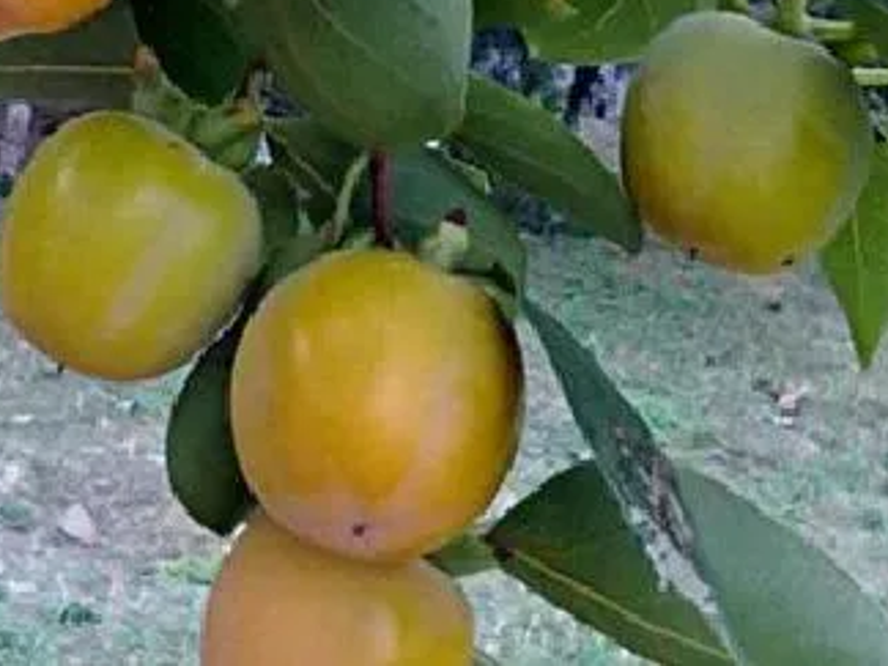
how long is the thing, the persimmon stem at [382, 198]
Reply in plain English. Approximately 2.0 cm.
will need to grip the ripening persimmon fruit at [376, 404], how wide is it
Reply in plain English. 5.9 cm
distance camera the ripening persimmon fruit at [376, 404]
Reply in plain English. Estimated at 69.8 cm.
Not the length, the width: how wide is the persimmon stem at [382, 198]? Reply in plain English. I'd put it at 0.4 cm.
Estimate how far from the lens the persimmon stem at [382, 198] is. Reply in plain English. 74.0 cm from the camera.
